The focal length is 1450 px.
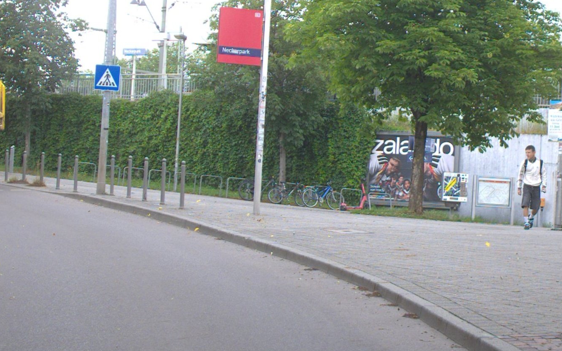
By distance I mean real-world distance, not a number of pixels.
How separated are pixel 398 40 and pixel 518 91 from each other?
14.8ft

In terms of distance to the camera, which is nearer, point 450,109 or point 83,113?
point 450,109

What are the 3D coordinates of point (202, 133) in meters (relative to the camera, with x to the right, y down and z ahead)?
(-3.28, -1.75, 60.21)

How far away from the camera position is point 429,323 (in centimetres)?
1234

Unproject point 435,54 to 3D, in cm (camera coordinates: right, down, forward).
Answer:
(384, -299, 3584)

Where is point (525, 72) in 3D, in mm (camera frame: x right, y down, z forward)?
(6320, -2640, 37235)

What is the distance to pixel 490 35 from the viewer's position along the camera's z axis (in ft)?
120

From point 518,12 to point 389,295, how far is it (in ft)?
80.0

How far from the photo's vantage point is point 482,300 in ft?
43.4

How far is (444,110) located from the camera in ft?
121

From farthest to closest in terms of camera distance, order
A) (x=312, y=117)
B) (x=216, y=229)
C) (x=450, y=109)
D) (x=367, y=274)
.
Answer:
(x=312, y=117)
(x=450, y=109)
(x=216, y=229)
(x=367, y=274)

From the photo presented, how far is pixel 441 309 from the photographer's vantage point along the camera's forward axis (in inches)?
489

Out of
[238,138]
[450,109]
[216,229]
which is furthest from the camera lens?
[238,138]

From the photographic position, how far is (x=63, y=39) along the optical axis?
201 ft

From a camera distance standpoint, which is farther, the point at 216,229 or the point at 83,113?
the point at 83,113

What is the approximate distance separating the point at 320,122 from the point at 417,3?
19.7 m

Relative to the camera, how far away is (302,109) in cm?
5483

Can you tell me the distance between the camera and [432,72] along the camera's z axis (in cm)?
3747

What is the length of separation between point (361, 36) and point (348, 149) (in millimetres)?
20596

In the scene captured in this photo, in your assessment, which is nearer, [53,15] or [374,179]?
[374,179]

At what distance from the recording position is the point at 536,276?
15.5 metres

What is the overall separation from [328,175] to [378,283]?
42.1 m

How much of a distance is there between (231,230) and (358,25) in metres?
14.8
